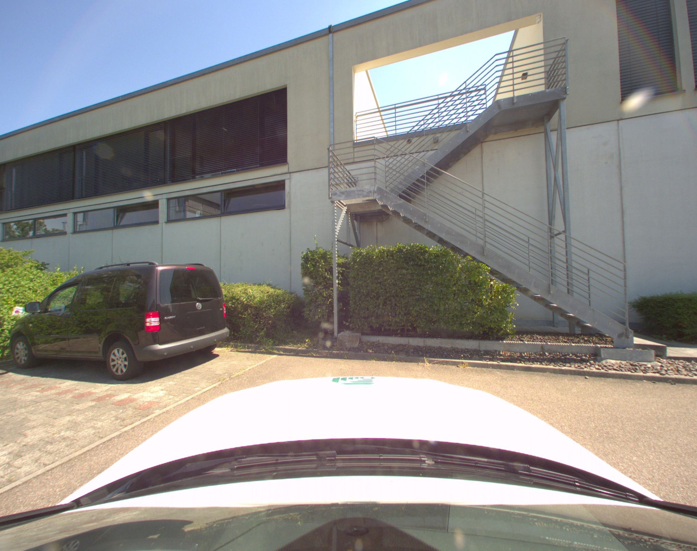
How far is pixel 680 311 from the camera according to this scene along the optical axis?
16.1ft

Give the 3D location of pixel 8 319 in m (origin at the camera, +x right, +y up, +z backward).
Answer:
(-7.29, -0.93, -5.78)

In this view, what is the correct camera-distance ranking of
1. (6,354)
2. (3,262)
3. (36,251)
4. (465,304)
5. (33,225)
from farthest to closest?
(33,225) → (36,251) → (3,262) → (6,354) → (465,304)

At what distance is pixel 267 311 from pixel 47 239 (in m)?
14.5

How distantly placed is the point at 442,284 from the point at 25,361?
7914 mm

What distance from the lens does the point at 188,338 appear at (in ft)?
15.0

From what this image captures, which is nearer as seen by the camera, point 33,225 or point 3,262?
point 3,262

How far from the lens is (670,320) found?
199 inches

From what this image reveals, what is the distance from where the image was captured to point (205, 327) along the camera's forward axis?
4864 mm

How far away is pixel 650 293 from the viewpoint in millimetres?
5504

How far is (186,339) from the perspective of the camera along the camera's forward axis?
451 centimetres

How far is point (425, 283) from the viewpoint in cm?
534

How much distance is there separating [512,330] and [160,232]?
40.2 ft

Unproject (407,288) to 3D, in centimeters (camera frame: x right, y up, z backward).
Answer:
(117, -25, -532)

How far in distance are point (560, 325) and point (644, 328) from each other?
1.53 m

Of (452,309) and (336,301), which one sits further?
(336,301)

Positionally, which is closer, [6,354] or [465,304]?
[465,304]

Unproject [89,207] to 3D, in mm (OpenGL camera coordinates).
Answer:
(-11545, 2984, -11981)

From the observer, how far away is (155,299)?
4249mm

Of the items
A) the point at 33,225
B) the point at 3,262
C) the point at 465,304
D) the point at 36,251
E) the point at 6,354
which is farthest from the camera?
the point at 33,225

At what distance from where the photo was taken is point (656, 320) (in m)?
5.38

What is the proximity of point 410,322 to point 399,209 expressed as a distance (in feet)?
7.55

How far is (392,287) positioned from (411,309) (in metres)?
0.56
